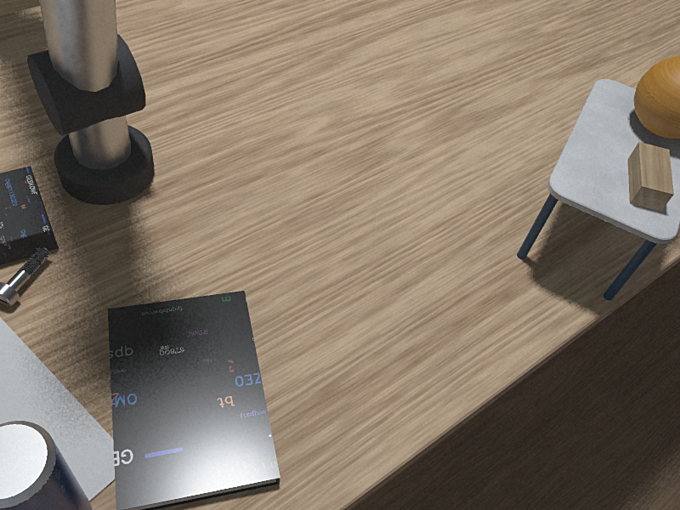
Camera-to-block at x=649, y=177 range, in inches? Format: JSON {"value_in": 23.6}
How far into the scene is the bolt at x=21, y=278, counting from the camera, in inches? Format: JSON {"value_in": 23.7}
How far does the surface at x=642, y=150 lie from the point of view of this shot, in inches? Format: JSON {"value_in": 24.4}
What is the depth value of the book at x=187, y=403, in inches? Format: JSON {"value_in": 21.5}
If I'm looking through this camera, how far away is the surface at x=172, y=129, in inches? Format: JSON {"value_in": 30.2}
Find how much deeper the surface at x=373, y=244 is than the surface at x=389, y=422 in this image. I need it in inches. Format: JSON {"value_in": 4.8}
